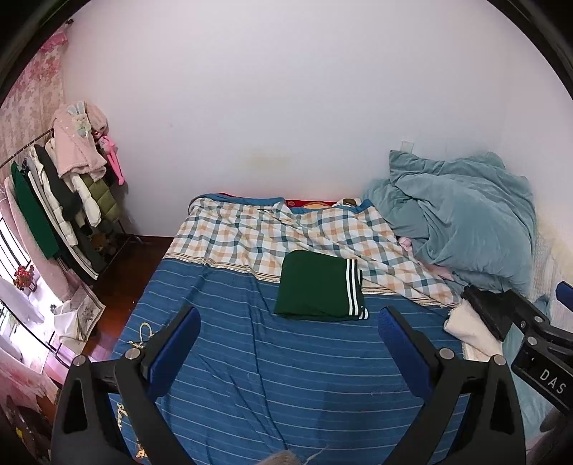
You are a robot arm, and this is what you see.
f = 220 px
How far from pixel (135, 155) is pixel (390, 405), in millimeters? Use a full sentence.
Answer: The vector from pixel (390, 405) to pixel (135, 155) has a length of 1875 millimeters.
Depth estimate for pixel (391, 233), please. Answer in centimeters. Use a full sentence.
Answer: Relative to the camera, pixel (391, 233) sits at a depth of 93.8 centimeters.
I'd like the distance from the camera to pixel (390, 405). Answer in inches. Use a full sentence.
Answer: From the lens, pixel (390, 405) is about 18.2 inches away.
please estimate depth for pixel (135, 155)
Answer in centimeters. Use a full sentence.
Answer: In camera coordinates, pixel (135, 155) has a depth of 117.8 centimeters.
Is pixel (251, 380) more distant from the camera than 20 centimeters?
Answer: yes
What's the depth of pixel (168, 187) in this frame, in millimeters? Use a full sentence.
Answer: The camera sees pixel (168, 187) at a depth of 1328 millimeters.
